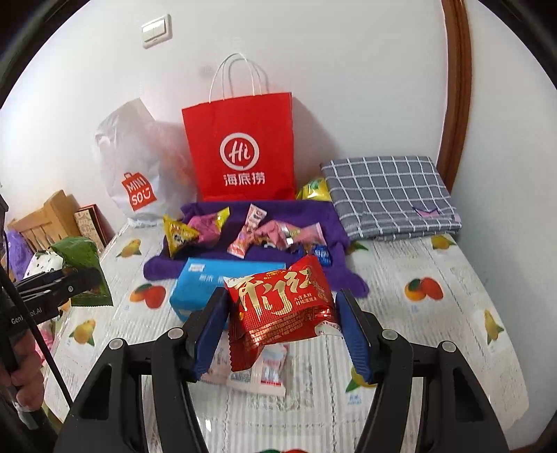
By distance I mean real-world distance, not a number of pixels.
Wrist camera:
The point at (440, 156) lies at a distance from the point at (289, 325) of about 69.0 cm.
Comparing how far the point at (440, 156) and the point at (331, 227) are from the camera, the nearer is the point at (331, 227).
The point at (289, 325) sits 9.9 cm from the camera.
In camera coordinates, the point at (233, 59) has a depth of 36.6 cm.
